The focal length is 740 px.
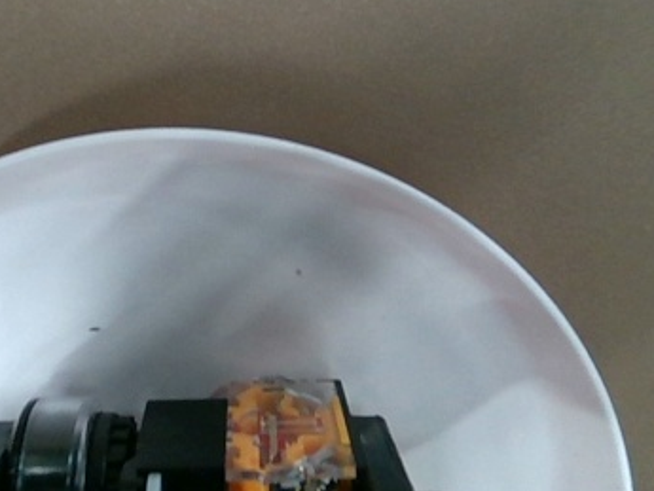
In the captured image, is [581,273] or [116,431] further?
[581,273]

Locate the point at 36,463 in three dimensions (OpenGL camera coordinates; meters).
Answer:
(-0.054, -0.041, -0.134)

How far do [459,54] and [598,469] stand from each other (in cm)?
9.5

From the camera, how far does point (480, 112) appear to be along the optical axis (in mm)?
159

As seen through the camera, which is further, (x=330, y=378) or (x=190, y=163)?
(x=330, y=378)

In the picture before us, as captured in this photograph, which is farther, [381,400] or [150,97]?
[381,400]

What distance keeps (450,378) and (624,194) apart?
55mm

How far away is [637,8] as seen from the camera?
0.511 ft

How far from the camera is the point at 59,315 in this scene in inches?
6.15

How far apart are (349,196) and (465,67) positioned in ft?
0.121

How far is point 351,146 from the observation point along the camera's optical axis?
6.24 inches

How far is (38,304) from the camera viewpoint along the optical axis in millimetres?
154

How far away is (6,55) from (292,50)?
60mm

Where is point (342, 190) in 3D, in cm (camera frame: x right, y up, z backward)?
(0.3, 1.1, -15.0)

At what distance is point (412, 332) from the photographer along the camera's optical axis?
16.6cm

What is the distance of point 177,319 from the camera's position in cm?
16.1

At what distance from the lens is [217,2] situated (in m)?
0.145

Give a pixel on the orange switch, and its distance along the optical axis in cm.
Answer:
(241, 490), 13.7 cm
